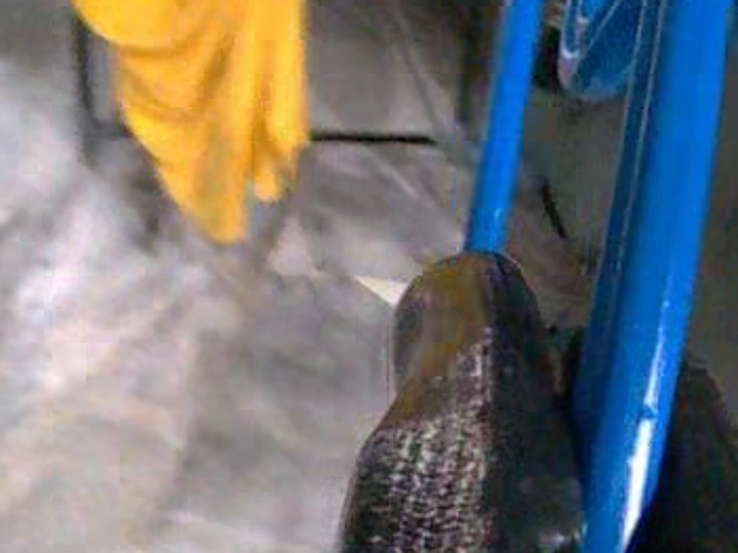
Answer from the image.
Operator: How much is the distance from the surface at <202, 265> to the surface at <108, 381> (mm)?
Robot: 212 mm
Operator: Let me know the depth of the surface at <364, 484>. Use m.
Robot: 0.062 m
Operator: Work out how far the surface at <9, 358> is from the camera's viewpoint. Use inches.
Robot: 41.0 in
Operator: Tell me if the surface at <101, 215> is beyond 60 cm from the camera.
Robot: Yes
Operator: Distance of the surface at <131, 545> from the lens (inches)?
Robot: 33.6 in
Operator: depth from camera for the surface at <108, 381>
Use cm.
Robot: 100.7 cm
